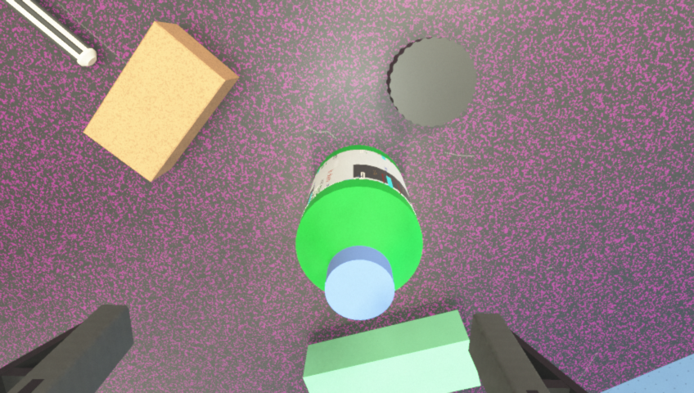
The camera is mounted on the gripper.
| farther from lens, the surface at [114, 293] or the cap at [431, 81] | The surface at [114, 293]. |
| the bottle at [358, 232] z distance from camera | 186 mm. |
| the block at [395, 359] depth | 307 mm. |
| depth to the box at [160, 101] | 248 mm. |
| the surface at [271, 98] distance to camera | 278 mm. |
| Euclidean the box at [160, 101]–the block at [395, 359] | 245 mm. |
